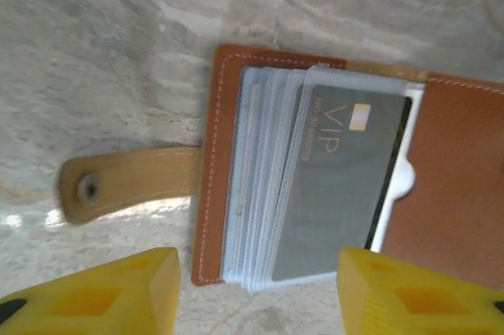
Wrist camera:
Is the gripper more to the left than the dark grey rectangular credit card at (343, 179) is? Yes.
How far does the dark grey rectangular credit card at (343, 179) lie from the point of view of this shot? Approximately 15.4 cm.
